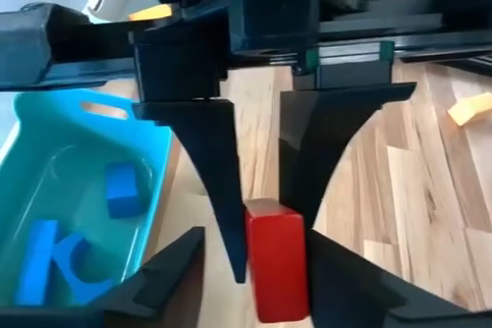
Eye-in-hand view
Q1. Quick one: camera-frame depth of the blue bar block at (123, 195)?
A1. 32 cm

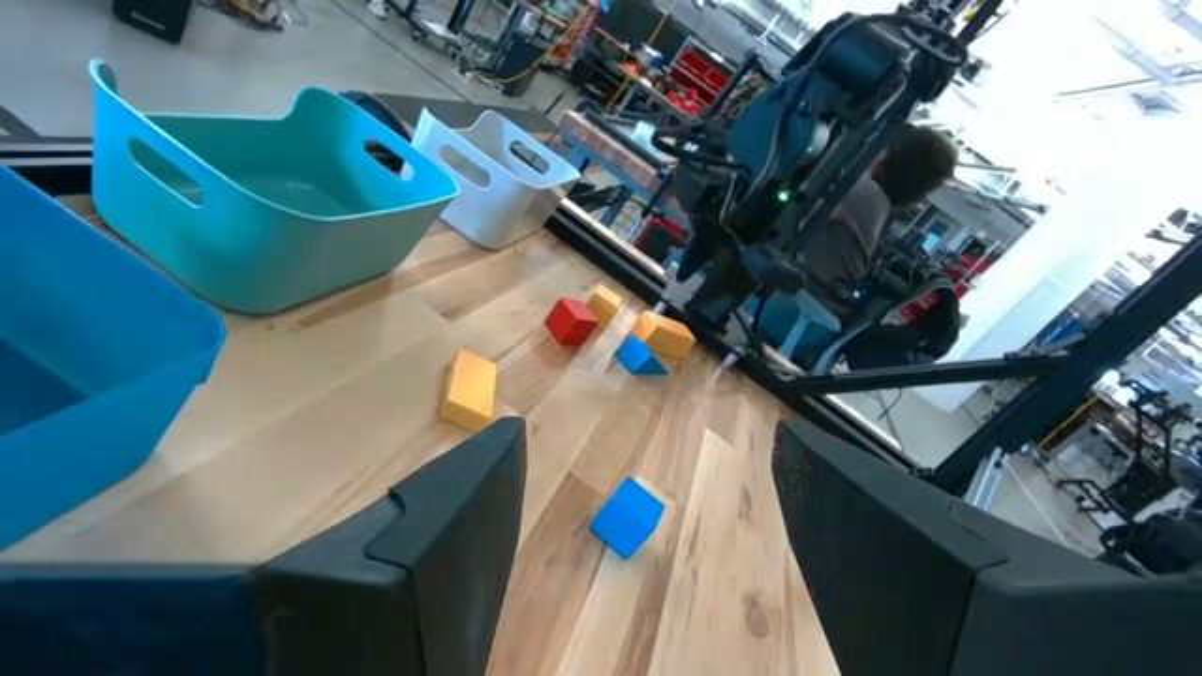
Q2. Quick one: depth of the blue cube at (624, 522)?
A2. 36 cm

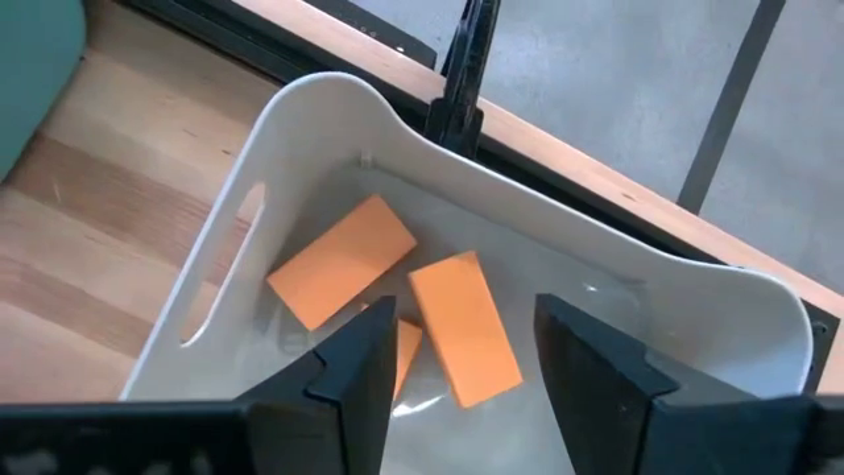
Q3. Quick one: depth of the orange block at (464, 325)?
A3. 18 cm

